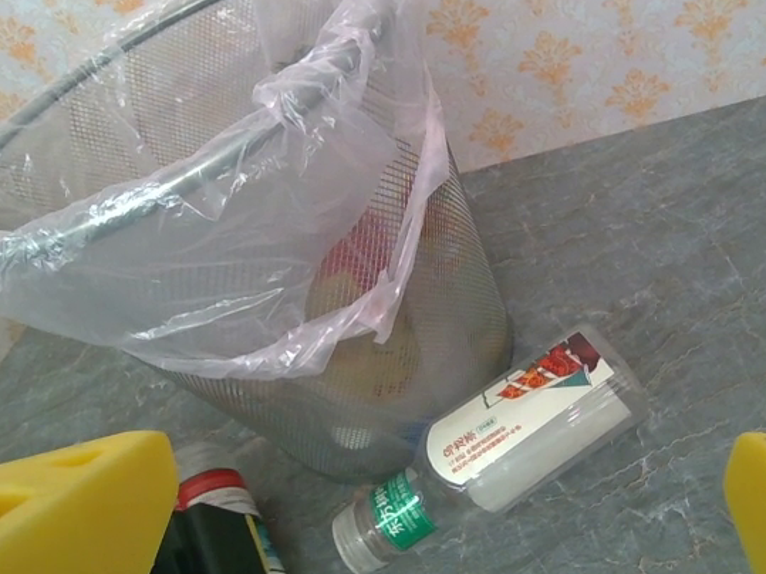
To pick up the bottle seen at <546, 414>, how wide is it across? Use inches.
2.7

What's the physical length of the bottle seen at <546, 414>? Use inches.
8.0

